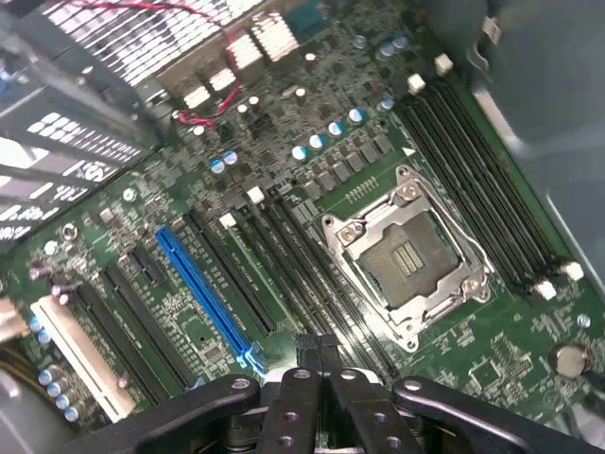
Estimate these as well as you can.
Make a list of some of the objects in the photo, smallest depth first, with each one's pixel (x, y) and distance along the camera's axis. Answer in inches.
black PCIe slot: [84, 296], 8.6 in
black RAM slot: [139, 256], 8.7 in
blue capacitor: [35, 325], 8.7 in
blue capacitor: [43, 338], 8.7 in
blue capacitor: [217, 165], 8.7 in
black PCIe slot: [228, 268], 8.8 in
blue capacitor: [336, 129], 8.8 in
blue capacitor: [387, 103], 8.8 in
blue PCIe slot: [189, 271], 8.8 in
blue capacitor: [385, 51], 8.8 in
blue capacitor: [400, 42], 8.8 in
black PCIe slot: [302, 263], 9.0 in
black PCIe slot: [479, 172], 9.1 in
black PCIe slot: [155, 336], 9.1 in
black PCIe slot: [459, 191], 9.1 in
black PCIe slot: [331, 285], 9.1 in
green motherboard: [206, 259], 9.1 in
black PCIe slot: [286, 280], 9.2 in

